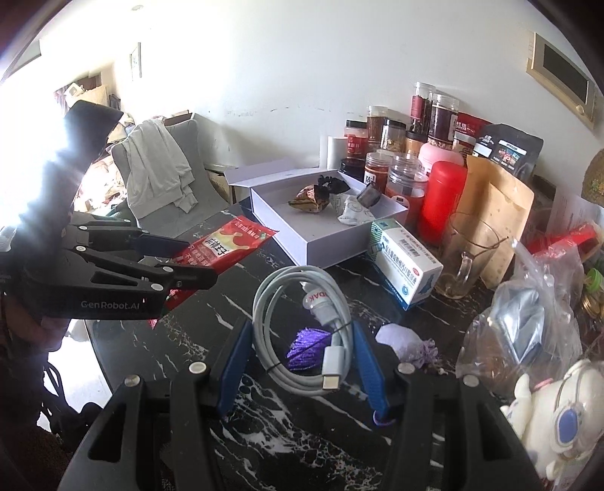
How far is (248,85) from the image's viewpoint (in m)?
0.71

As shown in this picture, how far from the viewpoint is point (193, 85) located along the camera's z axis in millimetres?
871

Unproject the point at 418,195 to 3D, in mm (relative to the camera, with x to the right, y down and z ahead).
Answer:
(224, -126, 392)

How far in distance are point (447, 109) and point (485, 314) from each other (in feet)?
1.31

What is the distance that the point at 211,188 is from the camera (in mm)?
1034

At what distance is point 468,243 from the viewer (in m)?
0.23

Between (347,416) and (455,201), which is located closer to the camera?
(347,416)

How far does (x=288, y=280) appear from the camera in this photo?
0.449 feet

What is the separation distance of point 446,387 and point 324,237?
267 mm

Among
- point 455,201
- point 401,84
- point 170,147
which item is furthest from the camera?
point 170,147

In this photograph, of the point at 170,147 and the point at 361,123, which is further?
the point at 170,147

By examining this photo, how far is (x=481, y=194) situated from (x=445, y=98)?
224 millimetres

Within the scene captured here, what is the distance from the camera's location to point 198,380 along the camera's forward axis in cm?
6.7

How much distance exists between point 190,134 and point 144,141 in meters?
0.23

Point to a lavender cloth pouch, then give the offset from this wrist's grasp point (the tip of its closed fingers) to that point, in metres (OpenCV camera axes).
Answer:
[400, 344], offset (0.101, 0.048, 0.082)

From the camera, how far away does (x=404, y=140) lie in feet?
1.59

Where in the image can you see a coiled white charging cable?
[298, 325]

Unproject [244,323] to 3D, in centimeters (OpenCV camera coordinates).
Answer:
(-2.8, 3.1, 11.0)

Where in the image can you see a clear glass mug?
(468,257)

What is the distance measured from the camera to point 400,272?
28.9 centimetres
